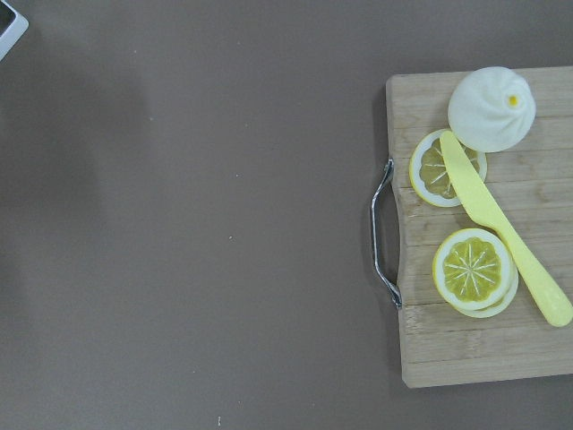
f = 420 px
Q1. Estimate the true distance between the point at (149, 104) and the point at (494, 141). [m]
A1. Approx. 0.253 metres.

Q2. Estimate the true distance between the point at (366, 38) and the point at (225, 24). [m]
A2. Approx. 0.110 metres.

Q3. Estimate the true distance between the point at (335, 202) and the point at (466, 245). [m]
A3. Approx. 0.101 metres.

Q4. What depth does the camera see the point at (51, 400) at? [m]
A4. Approx. 0.322 metres.

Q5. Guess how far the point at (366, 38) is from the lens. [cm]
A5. Approx. 32.6 centimetres.

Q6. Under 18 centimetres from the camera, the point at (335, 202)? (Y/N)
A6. N.

